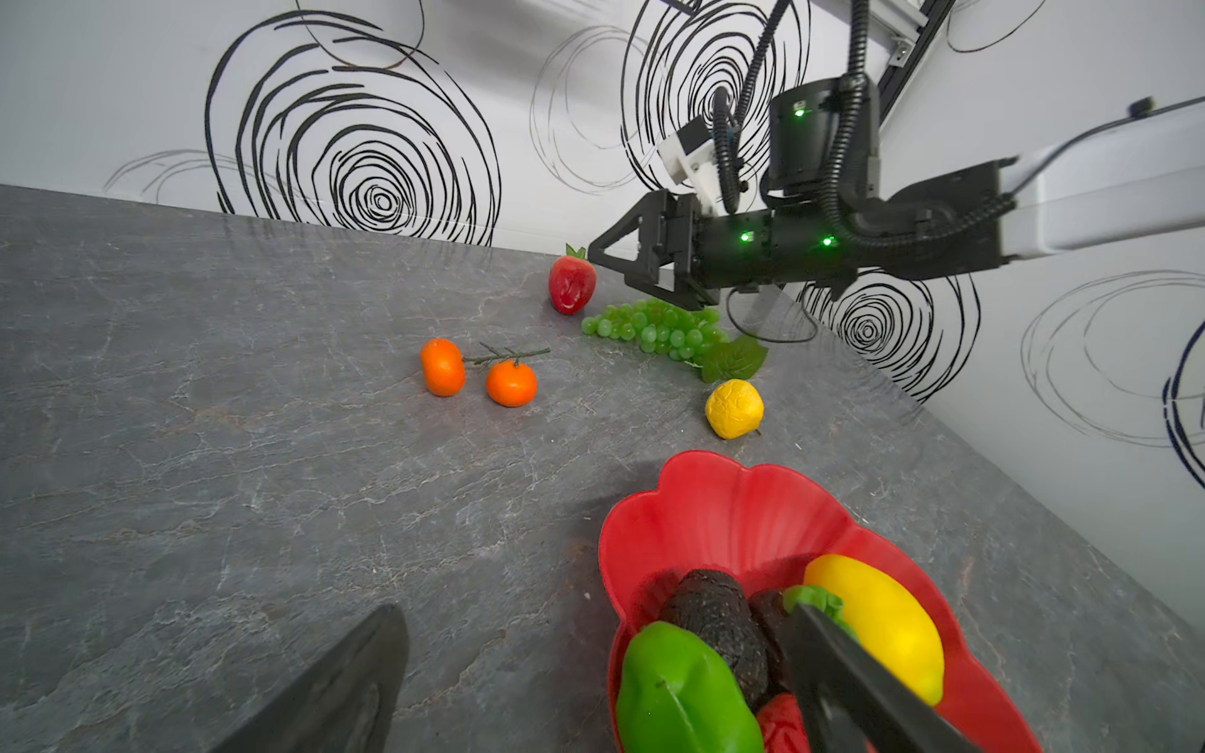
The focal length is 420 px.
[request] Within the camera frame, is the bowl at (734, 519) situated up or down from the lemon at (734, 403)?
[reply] down
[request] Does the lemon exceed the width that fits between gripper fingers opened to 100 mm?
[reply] no
